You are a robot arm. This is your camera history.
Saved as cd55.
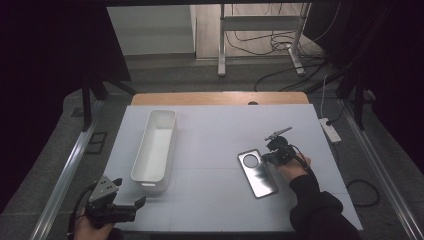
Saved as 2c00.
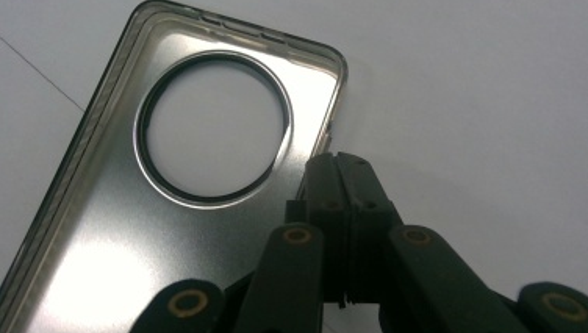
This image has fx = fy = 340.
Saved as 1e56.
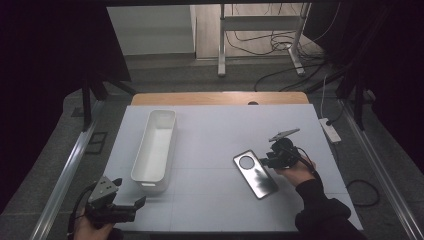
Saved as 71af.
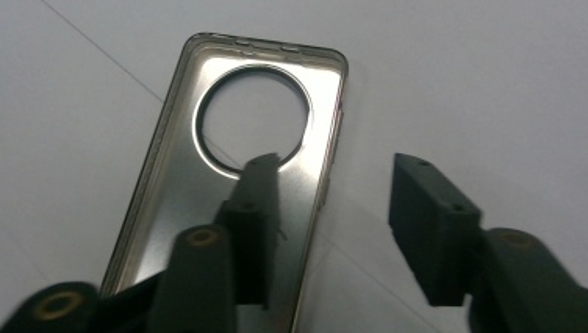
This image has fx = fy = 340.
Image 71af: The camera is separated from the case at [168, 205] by 0.15 meters.
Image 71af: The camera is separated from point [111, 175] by 0.16 meters.
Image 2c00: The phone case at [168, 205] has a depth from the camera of 0.12 meters.
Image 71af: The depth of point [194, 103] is 0.17 meters.
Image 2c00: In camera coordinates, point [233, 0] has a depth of 0.13 meters.
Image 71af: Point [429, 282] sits 0.08 meters from the camera.
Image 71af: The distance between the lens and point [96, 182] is 0.16 meters.
